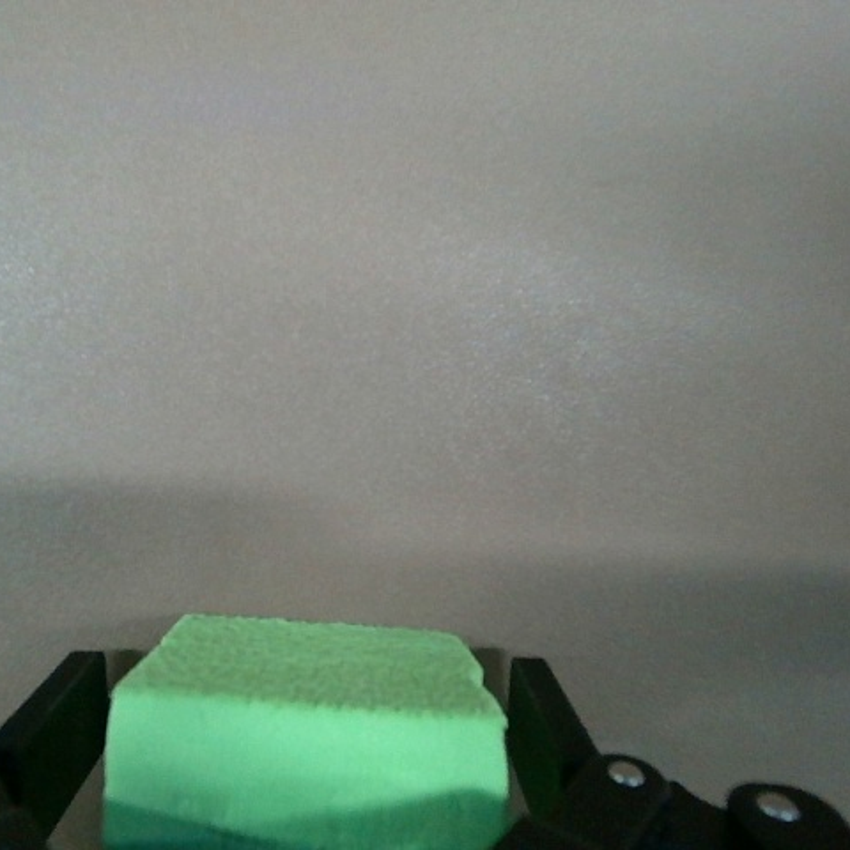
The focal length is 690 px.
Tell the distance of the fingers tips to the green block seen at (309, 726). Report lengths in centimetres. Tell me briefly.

Approximately 6.0 cm.

